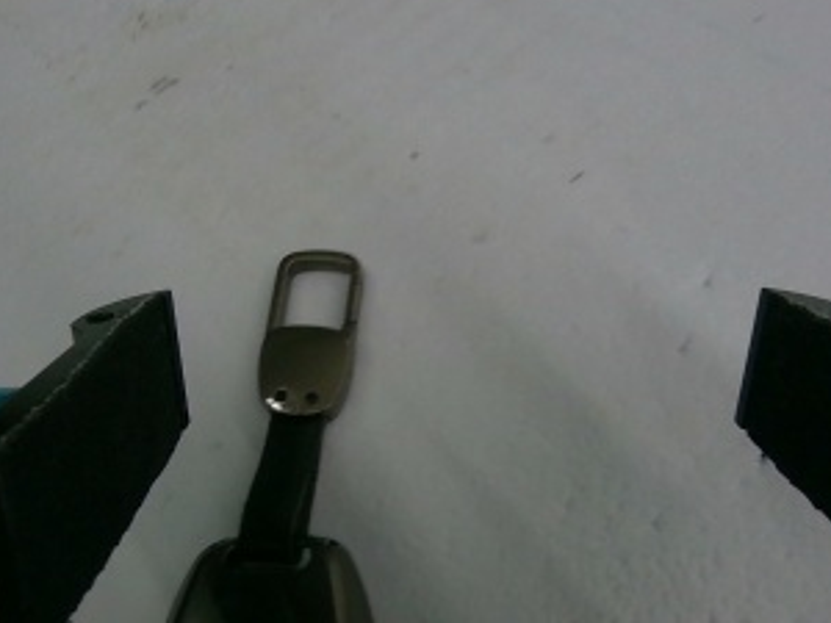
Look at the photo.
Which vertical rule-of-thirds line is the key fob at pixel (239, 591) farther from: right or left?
right
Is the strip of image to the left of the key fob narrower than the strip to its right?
yes
